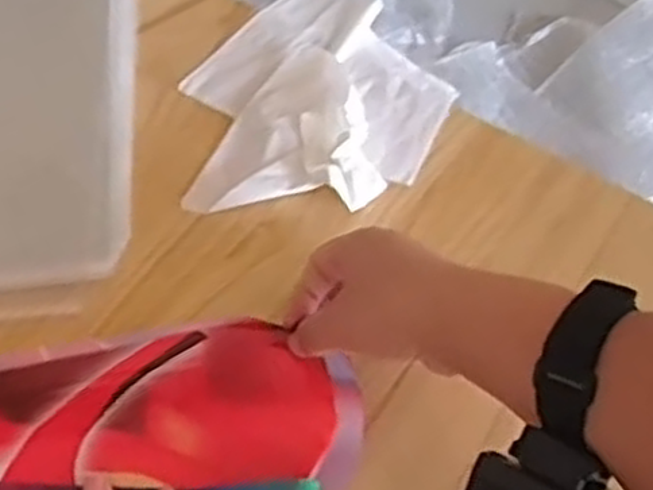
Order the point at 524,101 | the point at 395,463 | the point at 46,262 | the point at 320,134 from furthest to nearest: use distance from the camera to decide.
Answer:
the point at 524,101
the point at 320,134
the point at 46,262
the point at 395,463

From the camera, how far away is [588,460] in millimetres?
398

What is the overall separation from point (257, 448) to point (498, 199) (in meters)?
0.23

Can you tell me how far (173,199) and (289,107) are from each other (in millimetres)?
108

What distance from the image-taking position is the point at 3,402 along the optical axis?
0.56 metres

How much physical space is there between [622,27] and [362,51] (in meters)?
0.77

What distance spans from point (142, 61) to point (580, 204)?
13.10 inches

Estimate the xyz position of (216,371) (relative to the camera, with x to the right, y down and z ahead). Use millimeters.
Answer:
(-62, 72, 555)

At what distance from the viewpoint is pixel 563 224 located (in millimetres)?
644

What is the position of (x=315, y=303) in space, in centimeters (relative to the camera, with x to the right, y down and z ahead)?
(-0.6, 3.3, 56.0)

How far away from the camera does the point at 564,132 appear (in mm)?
1347

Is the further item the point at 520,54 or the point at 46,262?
the point at 520,54

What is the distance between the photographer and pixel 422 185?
0.64 m

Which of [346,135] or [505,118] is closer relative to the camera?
[346,135]

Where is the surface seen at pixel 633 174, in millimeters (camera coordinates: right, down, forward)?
(410, -94, 1282)

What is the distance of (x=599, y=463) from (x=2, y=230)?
39.0 cm

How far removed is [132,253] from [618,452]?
33.6 cm

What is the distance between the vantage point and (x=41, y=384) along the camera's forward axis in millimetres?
562

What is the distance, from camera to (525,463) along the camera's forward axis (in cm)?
40.7

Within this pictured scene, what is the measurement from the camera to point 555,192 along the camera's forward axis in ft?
2.11

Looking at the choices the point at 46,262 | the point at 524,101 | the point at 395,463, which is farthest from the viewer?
the point at 524,101

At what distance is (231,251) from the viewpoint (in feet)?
2.06

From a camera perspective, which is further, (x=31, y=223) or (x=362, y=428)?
(x=31, y=223)
